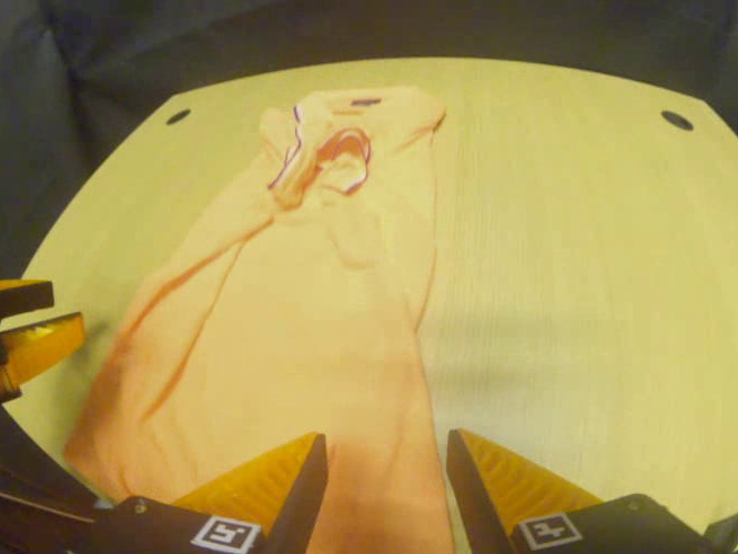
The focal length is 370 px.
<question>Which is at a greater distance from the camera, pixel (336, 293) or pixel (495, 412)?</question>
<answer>pixel (336, 293)</answer>
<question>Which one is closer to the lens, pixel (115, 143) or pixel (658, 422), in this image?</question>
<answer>pixel (658, 422)</answer>
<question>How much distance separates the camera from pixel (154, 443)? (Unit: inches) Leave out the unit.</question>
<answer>7.7</answer>
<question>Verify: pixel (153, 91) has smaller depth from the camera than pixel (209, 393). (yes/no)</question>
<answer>No.</answer>
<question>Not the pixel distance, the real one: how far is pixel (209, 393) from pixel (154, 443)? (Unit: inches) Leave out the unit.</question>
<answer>2.6</answer>
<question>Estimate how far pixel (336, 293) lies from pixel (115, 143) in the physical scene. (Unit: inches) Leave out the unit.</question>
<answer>46.6</answer>
